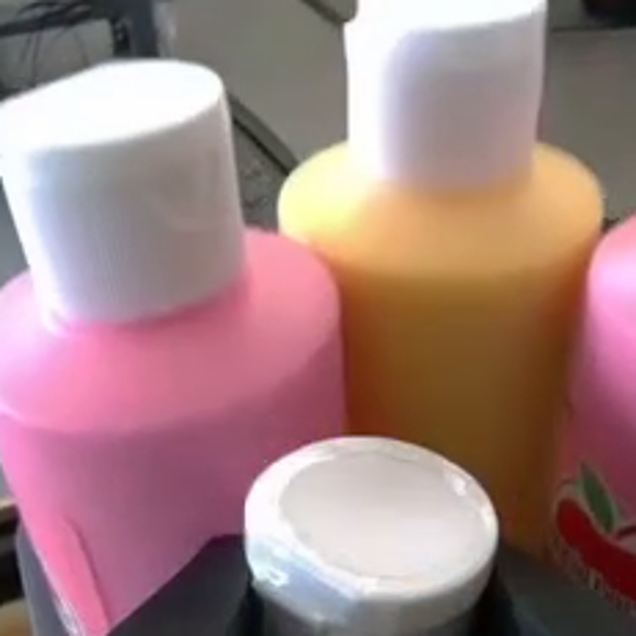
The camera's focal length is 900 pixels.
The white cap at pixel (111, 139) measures 1 inch across.
